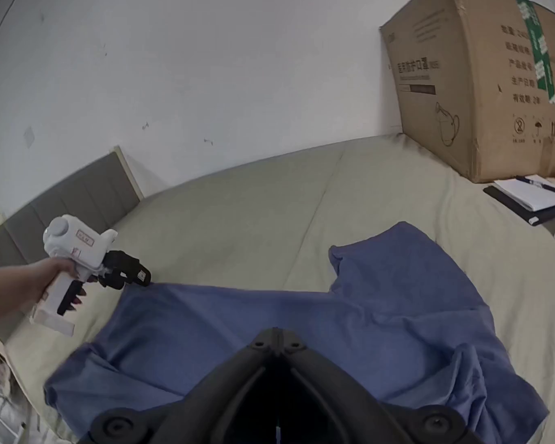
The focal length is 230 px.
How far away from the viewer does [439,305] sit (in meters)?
0.219

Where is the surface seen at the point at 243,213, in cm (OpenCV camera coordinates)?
(-8.9, -2.2, 59.3)

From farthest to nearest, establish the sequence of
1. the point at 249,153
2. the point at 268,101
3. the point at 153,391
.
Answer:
the point at 249,153 → the point at 268,101 → the point at 153,391

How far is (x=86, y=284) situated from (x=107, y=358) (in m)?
0.408

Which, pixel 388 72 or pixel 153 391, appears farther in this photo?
pixel 388 72

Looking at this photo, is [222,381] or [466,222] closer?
[222,381]

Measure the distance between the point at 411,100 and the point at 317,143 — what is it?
0.474 m

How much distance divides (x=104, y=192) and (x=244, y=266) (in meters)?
1.107

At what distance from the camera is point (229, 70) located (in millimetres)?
910

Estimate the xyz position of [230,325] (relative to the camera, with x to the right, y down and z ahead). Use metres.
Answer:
(-0.064, 0.140, 0.289)

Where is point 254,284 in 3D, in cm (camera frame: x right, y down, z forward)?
(-3.7, 9.8, 35.3)

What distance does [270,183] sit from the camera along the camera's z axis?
733 mm

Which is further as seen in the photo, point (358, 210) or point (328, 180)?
point (328, 180)

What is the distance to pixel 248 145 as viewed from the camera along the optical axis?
1.094 m

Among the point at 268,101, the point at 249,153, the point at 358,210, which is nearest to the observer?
the point at 358,210

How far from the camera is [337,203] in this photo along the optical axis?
501mm

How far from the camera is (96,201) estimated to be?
966 mm

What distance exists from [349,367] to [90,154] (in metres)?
1.799

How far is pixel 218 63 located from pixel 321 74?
470mm

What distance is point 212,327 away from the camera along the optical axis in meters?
0.291

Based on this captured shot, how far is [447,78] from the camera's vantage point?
41.2 centimetres

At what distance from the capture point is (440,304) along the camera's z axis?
0.720ft

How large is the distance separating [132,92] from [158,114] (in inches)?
9.01
